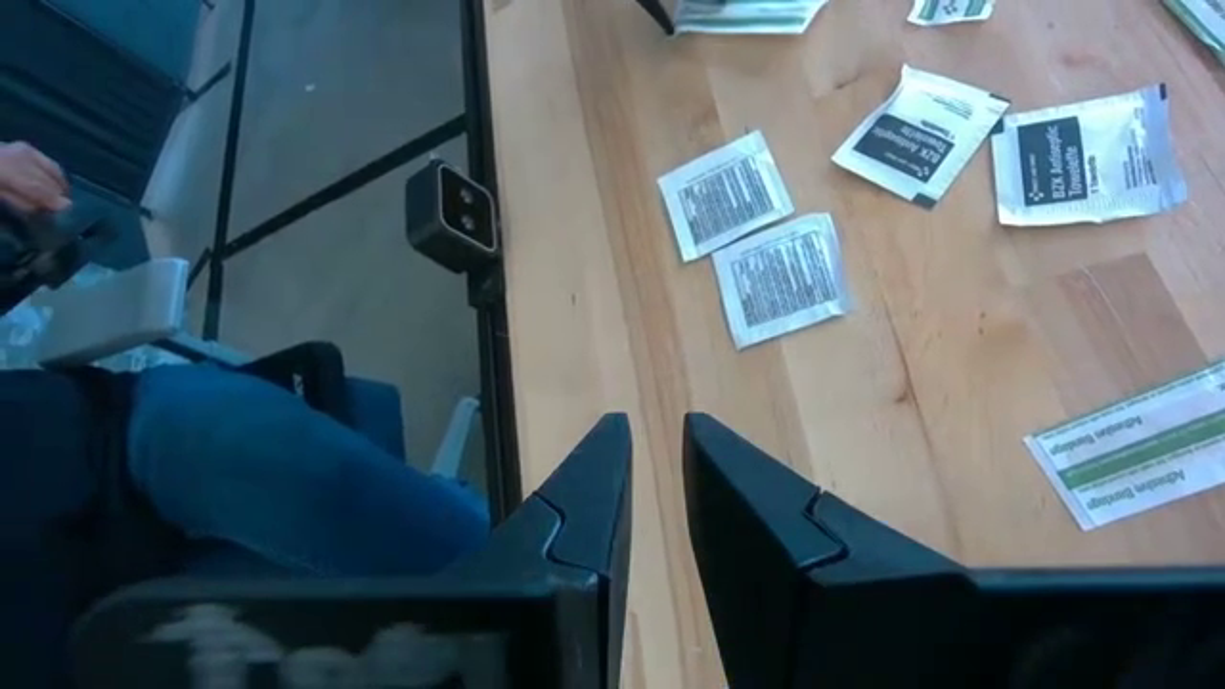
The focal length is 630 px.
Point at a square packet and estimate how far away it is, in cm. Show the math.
Position in the image: (912, 146)
Edge pixels: (881, 185), (958, 82)
Size in the image = √((958 − 881)² + (185 − 82)²) = 129 px
Actual size ≈ 5.5 cm
Distance = focal length × actual size / size in the image = 630 × 5.5 / 129 = 26.9 cm
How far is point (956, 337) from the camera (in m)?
0.242
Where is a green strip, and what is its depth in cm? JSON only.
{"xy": [1197, 431], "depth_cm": 20.1}
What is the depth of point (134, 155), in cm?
238.2
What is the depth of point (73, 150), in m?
2.207
